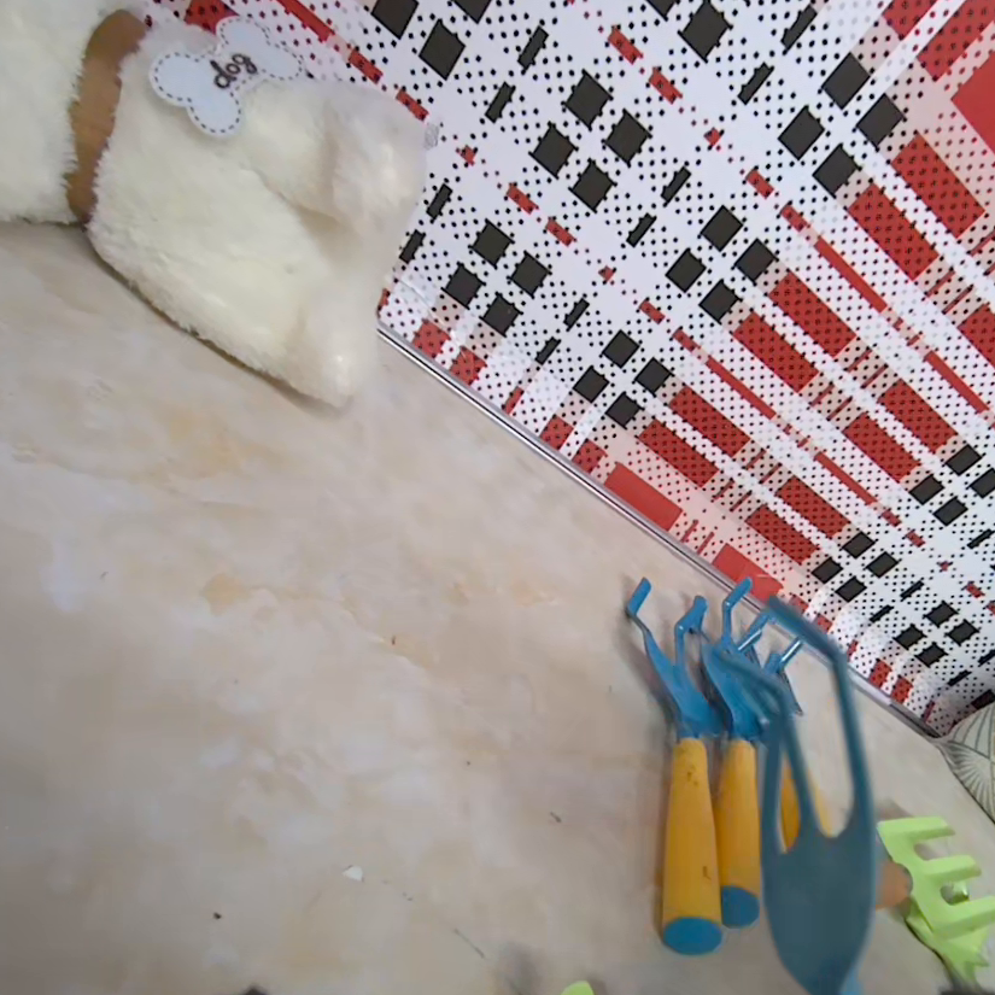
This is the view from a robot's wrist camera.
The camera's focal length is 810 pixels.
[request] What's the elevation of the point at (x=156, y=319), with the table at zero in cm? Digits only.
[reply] 0.0
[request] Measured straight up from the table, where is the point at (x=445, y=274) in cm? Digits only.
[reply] 2.9
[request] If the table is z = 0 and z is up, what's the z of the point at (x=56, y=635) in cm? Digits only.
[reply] 0.0
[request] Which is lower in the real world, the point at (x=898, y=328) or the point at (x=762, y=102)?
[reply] point at (x=898, y=328)
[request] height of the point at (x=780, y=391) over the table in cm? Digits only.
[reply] 11.4
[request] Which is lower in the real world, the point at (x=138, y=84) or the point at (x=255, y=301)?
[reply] point at (x=255, y=301)
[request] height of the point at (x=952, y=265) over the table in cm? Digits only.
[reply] 24.4
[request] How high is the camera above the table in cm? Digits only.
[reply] 23.9
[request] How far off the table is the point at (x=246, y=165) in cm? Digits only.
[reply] 8.8
